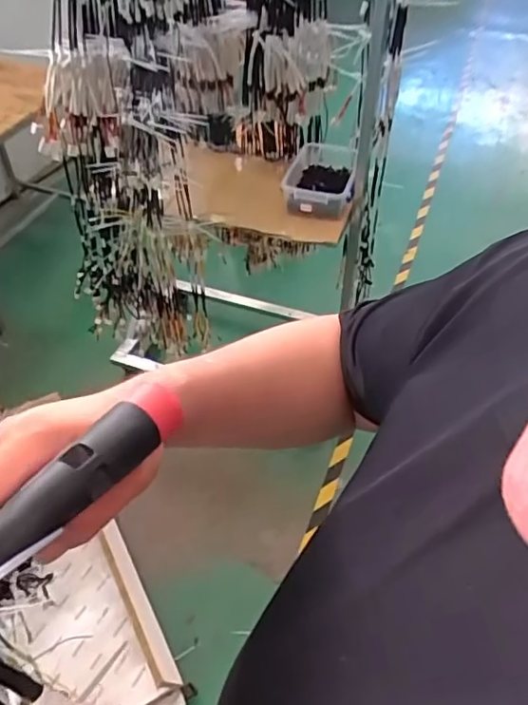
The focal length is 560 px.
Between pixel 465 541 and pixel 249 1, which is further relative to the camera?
pixel 249 1

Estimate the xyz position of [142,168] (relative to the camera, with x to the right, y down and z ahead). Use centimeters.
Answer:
(-28.5, -43.2, 132.7)

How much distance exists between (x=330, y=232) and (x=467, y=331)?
1158 mm

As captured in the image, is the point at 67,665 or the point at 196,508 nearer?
the point at 67,665

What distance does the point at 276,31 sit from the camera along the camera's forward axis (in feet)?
4.606

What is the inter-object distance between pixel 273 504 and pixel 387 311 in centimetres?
126.8

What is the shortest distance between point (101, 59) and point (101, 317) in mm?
668

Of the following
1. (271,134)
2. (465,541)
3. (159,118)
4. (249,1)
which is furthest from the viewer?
(271,134)

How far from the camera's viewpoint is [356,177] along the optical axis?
1457 millimetres

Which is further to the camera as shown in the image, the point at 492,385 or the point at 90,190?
the point at 90,190

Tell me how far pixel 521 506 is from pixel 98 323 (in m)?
1.620

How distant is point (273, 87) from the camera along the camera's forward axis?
151.6 centimetres

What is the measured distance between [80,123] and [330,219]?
0.650 metres

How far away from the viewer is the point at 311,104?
1.565 m

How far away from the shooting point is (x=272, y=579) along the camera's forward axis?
159.3 cm

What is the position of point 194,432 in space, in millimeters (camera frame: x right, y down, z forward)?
(-51, 59, 414)

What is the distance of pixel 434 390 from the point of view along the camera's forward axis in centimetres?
31.9

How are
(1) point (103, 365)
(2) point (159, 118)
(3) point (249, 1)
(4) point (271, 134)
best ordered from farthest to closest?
1. (1) point (103, 365)
2. (4) point (271, 134)
3. (3) point (249, 1)
4. (2) point (159, 118)

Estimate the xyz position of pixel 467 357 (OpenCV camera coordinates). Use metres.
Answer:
(0.111, 0.003, 0.308)

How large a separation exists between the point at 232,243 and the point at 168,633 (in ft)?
4.092

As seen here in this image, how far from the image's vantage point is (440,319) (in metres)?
0.351

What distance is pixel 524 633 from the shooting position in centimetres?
21.6

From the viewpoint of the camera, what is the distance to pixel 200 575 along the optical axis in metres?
1.529
